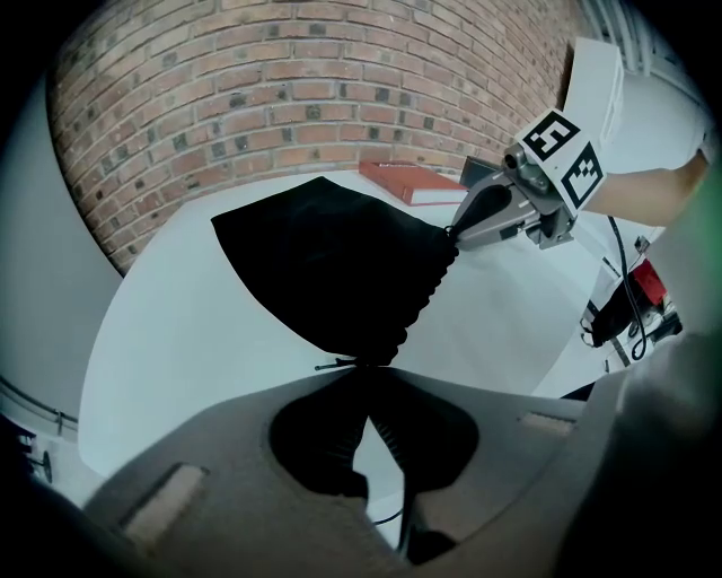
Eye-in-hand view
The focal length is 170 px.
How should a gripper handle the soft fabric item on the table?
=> Pinch it gently by its gathered edge or cord, and move slowly so the cloth doesn't snag or slip.
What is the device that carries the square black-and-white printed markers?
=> It is a gripper with jaws, much like the one at the bottom of the view.
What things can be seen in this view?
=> A black drawstring pouch, a reddish book-like object, a white table, robotic grippers, a person's arm and a brick wall can be seen.
How far off is pixel 222,279 from whoever took this picture? (Unit: cm) Roughly is fine.
=> 16 cm.
How much distance separates the camera from pixel 227,313? (Unit: cm) Roughly is fine.
=> 13 cm.
Which one is more distant from the lens: pixel 249,360 or the bag seen at 327,260?
=> The bag seen at 327,260.
How big is the depth gap between pixel 209,237 and pixel 484,286? (Unit: cm) Roughly is fine.
=> 4 cm.
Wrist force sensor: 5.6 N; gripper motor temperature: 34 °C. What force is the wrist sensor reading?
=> The wrist sensor is reading 5.6 N.
